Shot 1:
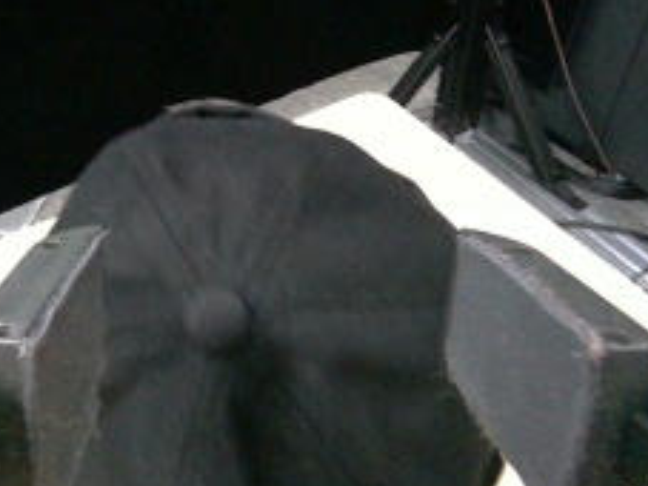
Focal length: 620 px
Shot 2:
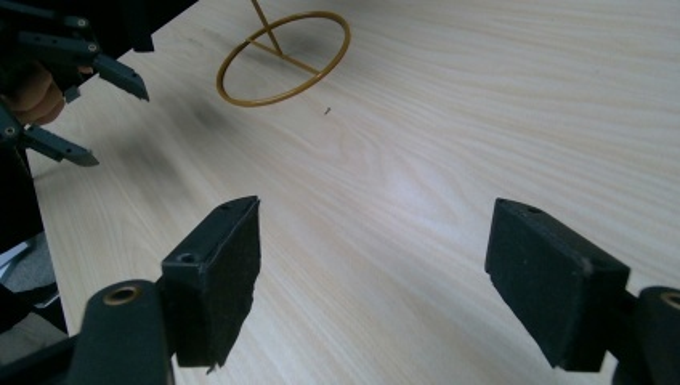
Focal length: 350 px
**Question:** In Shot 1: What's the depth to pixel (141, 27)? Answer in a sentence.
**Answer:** The estimated depth of pixel (141, 27) from the camera is 1046mm.

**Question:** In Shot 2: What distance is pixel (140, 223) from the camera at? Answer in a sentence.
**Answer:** The distance between the lens and pixel (140, 223) is 304mm.

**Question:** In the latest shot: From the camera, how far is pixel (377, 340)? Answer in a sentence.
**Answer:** From where the picture was taken, pixel (377, 340) is about 184mm away.

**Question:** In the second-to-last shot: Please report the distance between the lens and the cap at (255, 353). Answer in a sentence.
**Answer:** The camera is separated from the cap at (255, 353) by 154mm.

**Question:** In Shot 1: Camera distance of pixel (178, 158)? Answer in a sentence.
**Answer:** The distance from the camera to pixel (178, 158) is 178mm.

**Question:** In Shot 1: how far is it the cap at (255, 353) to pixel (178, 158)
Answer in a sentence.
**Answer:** The actual distance between the cap at (255, 353) and pixel (178, 158) is close to 63mm.

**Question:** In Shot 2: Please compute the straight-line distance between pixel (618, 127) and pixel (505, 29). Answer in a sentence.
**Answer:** Measured in 3D, the distance from pixel (618, 127) to pixel (505, 29) is 131mm.

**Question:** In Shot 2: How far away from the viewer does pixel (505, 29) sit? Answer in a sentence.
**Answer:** From the look of it, pixel (505, 29) is 291mm from the camera.

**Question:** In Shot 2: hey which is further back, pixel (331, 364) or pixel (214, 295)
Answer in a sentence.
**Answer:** Comparing how far pixel (331, 364) and pixel (214, 295) are from the camera, the farther is pixel (331, 364).

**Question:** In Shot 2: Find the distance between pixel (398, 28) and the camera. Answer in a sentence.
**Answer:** Pixel (398, 28) has a depth from the camera of 344mm.

